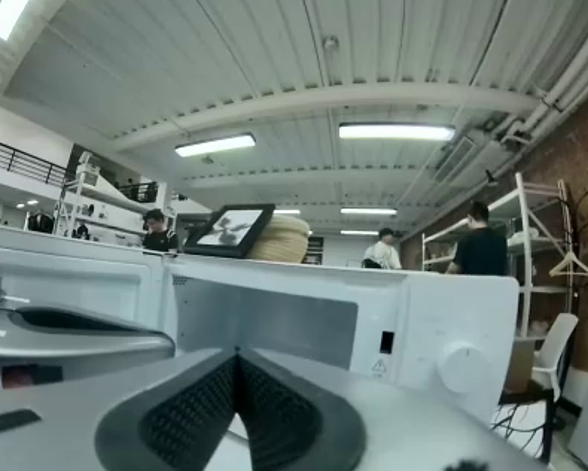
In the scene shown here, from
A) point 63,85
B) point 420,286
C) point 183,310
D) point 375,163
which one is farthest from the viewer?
point 375,163

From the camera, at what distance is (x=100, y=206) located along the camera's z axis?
2528 mm

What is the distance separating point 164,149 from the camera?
2.988 meters

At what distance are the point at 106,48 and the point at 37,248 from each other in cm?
243.9

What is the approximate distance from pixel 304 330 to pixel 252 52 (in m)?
2.205

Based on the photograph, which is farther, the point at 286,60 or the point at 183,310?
the point at 286,60

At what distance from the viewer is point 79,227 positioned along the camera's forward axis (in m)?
2.117

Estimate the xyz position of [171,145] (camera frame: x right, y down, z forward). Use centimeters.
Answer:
(-177.1, -137.2, 287.0)

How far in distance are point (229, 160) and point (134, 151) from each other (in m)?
1.620

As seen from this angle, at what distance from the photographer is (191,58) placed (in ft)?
5.270

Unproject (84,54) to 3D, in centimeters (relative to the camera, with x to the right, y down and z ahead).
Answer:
(-185.2, -175.9, 115.8)

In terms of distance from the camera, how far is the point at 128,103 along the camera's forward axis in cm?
199.1

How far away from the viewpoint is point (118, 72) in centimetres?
151.1

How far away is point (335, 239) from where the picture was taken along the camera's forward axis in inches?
195.45

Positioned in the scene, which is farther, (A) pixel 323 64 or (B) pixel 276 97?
(B) pixel 276 97

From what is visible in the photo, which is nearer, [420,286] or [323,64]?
[420,286]

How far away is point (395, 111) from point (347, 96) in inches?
27.54

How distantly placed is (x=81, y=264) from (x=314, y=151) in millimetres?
3501

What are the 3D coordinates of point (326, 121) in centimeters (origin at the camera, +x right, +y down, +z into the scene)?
(44.5, -139.7, 265.4)

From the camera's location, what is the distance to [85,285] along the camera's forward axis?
0.669ft

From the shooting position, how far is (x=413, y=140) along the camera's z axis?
2.917 m

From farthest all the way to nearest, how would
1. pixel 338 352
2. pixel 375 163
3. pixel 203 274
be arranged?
pixel 375 163, pixel 338 352, pixel 203 274

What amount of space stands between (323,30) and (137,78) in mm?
1869
